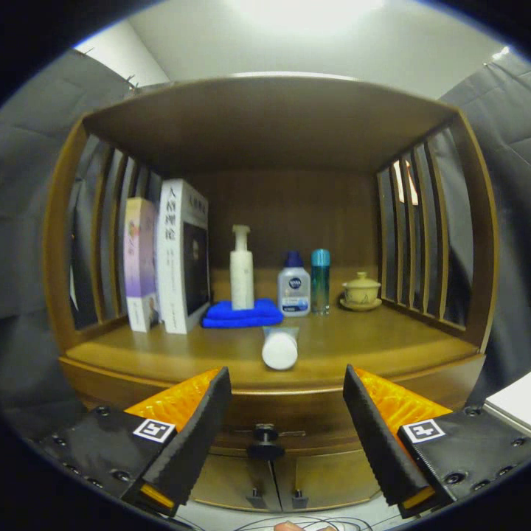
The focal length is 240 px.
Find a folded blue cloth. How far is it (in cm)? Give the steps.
Position in the image: (242, 315)
Edge pixels: (204, 316), (280, 311)
Size in pixels = sqrt((280 - 204)^2 + (316 - 311)^2) = 76 px
Real size: about 12.3 cm
Depth = focal length * real size / size in pixels = 240 * 12.3 / 76 = 38.8 cm
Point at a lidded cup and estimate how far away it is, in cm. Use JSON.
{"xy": [361, 290], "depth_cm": 45.2}
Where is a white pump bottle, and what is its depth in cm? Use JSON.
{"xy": [241, 269], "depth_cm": 42.7}
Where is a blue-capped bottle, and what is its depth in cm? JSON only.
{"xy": [293, 284], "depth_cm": 42.8}
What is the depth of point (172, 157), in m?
0.382
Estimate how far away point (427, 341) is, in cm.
27.5
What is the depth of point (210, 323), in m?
0.356
